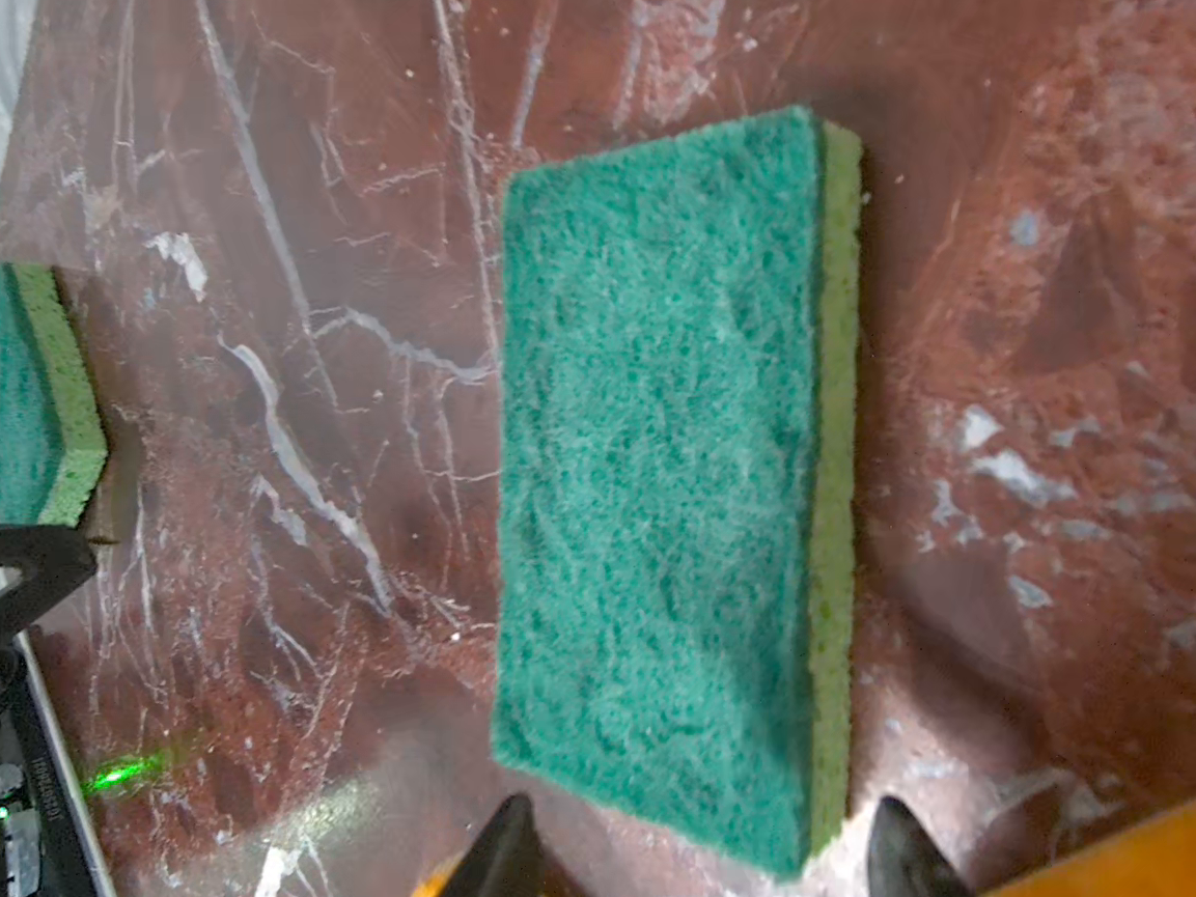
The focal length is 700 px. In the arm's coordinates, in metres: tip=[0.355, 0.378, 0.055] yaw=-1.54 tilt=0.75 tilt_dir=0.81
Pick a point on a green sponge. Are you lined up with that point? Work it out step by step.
Green sponge: pixel (680, 251)
Going straight down, the gripper lands at: (758, 767)
Offset right in the image ~ -0.015 m
Offset up in the image ~ 0.080 m
Image right, in the arm's axes = (cos(yaw), sin(yaw)) = (cos(-1.54), sin(-1.54)) = (0.031, -1.000)
Image up, in the arm's axes = (-sin(yaw), cos(yaw)) = (1.000, 0.031)
Move = offset right * image right + offset up * image up = -0.015 * (0.031, -1.000) + 0.080 * (1.000, 0.031) = (0.080, 0.017) m
New position = tip + move = (0.355, 0.378) + (0.080, 0.017) = (0.435, 0.395) m
Distance to move = sqrt(0.080**2 + 0.017**2) = 0.082 m
Lined up (within 0.02 m)? 0.082 >= 0.02, so no
